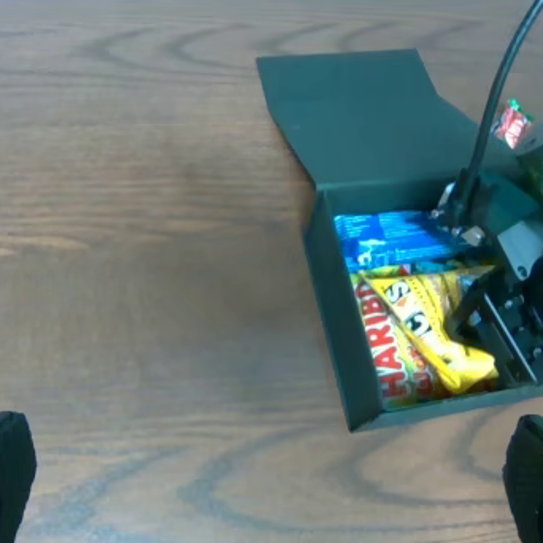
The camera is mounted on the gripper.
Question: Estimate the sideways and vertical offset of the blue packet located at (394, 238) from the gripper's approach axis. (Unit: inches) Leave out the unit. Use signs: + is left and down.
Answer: (-4.4, 4.3)

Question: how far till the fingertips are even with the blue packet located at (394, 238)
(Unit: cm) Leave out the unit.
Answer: 33.6

